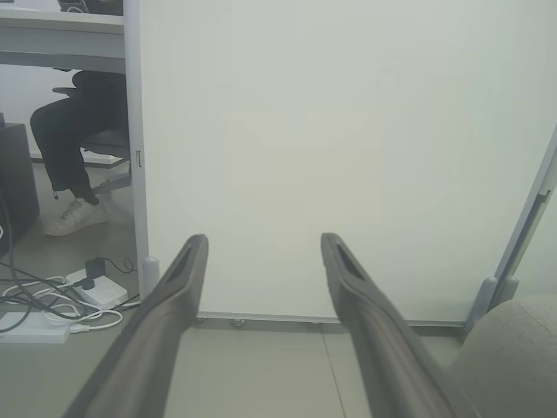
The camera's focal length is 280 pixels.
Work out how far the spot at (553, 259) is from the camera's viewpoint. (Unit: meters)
0.822
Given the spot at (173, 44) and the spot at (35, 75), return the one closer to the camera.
spot at (173, 44)
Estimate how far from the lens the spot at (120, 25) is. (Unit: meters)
0.541
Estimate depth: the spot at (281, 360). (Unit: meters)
0.741
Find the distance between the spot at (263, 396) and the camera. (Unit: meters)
0.639
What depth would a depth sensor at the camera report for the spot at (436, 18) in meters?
0.572
